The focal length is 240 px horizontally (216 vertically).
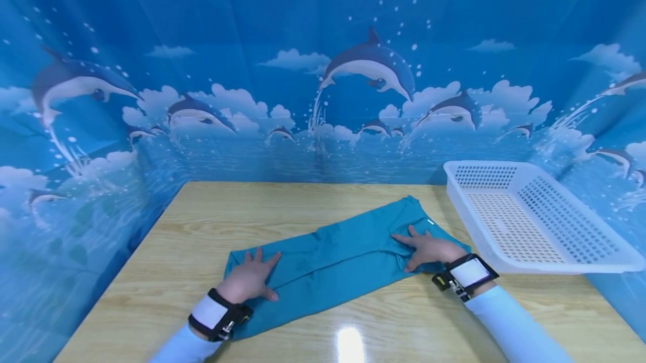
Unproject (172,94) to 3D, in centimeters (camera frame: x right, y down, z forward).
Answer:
(-32.0, -20.4, 50.6)

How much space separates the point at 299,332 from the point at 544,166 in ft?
2.45

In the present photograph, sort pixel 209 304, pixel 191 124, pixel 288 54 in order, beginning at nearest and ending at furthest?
pixel 209 304, pixel 288 54, pixel 191 124

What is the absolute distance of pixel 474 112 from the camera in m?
0.55

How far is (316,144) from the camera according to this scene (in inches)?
24.70

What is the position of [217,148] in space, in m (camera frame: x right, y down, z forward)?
(-0.283, -0.098, 0.636)

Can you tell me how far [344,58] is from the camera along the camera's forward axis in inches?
17.57

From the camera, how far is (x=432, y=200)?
68.9 centimetres

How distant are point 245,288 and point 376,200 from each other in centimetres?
42.1

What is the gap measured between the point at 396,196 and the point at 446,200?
147 millimetres

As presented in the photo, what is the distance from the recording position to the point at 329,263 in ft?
1.72

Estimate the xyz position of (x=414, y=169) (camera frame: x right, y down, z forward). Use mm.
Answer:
(262, -38, 696)

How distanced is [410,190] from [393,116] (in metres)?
0.29

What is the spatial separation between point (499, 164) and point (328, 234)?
0.55 meters

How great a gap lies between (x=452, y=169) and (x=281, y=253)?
52.1cm

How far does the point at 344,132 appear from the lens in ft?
1.91

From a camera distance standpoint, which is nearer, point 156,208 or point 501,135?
point 501,135

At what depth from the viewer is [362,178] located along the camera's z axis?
2.379 feet

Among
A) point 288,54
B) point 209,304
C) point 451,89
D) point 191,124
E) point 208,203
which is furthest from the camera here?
point 208,203

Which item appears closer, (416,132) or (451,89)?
(451,89)

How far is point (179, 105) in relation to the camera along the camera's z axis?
531 millimetres

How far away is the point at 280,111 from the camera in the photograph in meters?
0.54

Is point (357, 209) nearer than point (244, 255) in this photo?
No
